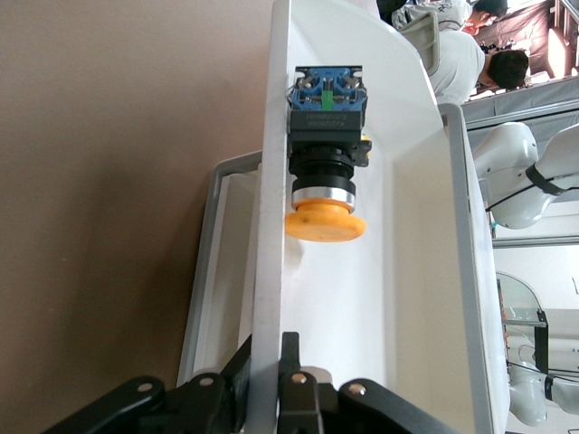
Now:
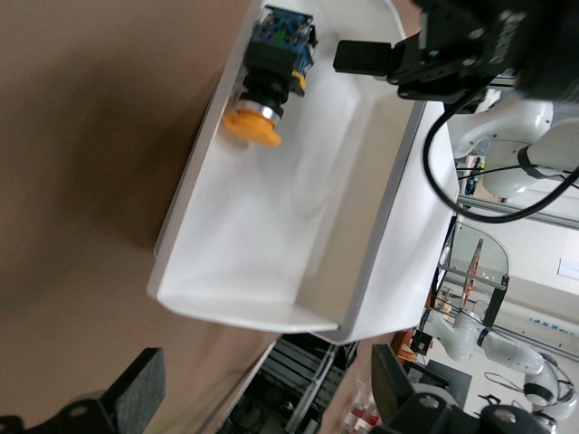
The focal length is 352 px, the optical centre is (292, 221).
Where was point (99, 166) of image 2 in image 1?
[87, 324]
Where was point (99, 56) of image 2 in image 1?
[69, 193]
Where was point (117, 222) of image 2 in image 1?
hidden
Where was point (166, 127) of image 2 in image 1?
[160, 253]
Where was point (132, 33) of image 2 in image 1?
[105, 160]
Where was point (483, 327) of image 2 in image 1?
[544, 376]
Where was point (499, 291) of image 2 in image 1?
[541, 329]
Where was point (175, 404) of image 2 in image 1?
out of view
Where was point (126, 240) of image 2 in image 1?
hidden
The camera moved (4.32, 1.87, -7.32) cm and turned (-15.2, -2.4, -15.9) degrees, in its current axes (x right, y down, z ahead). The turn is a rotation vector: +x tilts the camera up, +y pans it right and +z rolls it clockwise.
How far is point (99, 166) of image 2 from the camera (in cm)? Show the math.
In image 1: (87, 324)
Lens distortion: small
Without the rotation = (87, 324) rotated by (15.2, 2.4, 15.9) degrees = (103, 173)
Disparity in y = 173 - 166 = 7 px, too small to triangulate
Depth by eye ≈ 38.2 cm
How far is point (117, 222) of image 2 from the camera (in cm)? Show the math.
In image 1: hidden, so can't triangulate
Depth by eye ≈ 41.7 cm
